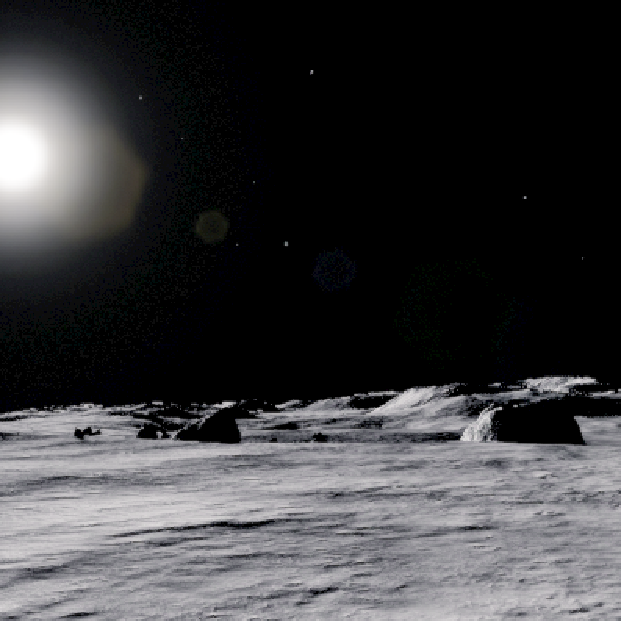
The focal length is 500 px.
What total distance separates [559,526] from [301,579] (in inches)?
402

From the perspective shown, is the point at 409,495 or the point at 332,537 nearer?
the point at 332,537

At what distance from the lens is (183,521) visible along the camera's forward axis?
62.3 ft

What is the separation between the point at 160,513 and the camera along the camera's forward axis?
20825 millimetres

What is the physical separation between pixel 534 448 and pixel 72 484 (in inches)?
1657

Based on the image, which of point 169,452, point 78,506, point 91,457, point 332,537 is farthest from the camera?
point 169,452

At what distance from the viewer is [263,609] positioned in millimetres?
9638

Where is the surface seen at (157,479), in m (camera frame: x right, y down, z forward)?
(-10.50, 11.25, 34.38)

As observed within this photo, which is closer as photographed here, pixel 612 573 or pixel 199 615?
pixel 199 615

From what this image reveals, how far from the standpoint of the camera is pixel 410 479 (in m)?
32.4

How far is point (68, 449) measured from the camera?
63760 mm

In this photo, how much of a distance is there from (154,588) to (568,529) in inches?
506

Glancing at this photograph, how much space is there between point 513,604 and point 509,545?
17.9 feet

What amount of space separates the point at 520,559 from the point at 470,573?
206cm

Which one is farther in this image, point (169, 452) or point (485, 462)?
point (169, 452)

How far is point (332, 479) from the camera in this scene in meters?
33.1

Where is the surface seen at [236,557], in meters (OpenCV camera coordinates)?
(-1.99, 6.25, 13.54)

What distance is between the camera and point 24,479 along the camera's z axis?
34884 millimetres

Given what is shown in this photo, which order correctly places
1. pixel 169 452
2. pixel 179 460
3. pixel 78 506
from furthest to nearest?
pixel 169 452 → pixel 179 460 → pixel 78 506

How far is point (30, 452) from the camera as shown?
5952 centimetres

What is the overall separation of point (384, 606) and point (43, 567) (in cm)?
841

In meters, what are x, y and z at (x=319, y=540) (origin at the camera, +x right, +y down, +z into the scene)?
(0.13, 6.63, 15.66)

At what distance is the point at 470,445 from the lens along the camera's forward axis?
58.9 metres
